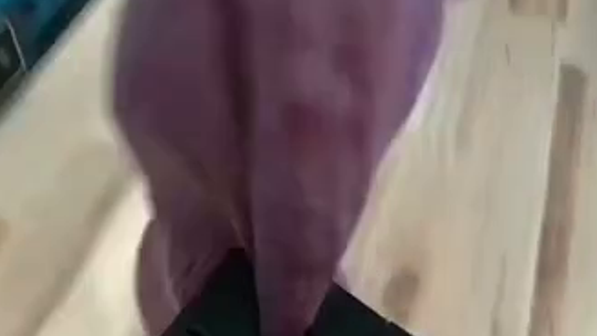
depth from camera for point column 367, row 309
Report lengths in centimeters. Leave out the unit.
8.0
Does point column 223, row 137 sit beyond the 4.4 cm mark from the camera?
Yes
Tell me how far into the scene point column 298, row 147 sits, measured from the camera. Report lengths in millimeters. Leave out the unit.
92
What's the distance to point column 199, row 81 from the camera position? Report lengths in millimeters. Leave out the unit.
104
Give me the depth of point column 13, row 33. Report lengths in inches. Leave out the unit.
12.5
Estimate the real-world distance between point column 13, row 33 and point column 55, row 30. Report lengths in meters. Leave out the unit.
0.058
